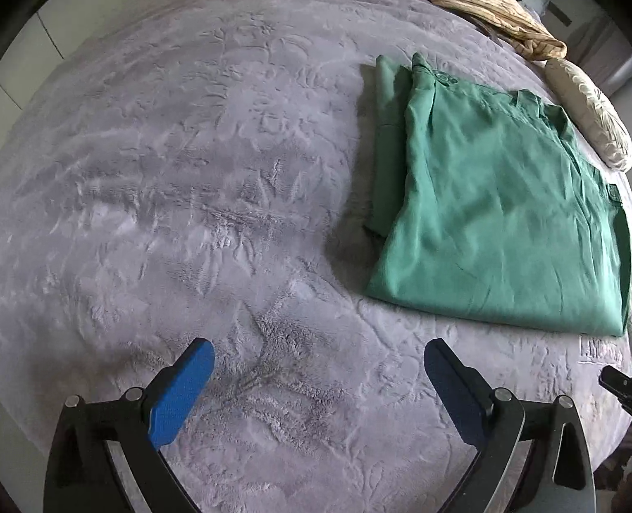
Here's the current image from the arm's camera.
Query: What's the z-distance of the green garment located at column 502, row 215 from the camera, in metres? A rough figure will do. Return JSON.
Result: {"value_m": 0.18}
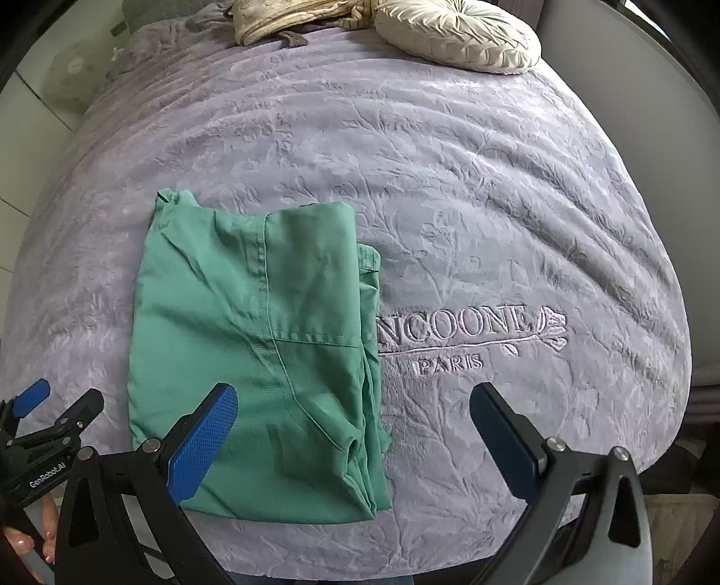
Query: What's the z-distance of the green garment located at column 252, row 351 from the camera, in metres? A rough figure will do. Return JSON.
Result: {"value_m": 0.22}
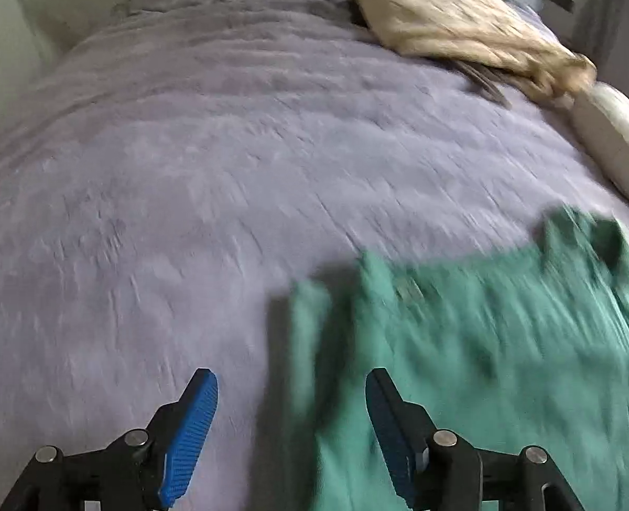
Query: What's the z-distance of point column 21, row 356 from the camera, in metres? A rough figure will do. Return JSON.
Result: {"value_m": 0.15}
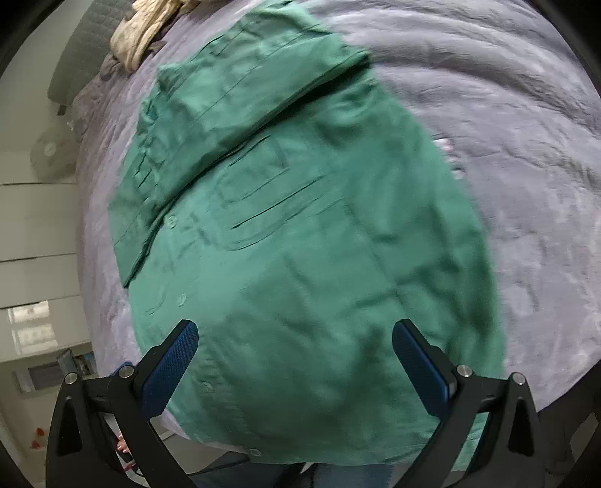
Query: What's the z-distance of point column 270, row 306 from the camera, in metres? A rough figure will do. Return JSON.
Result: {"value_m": 0.16}
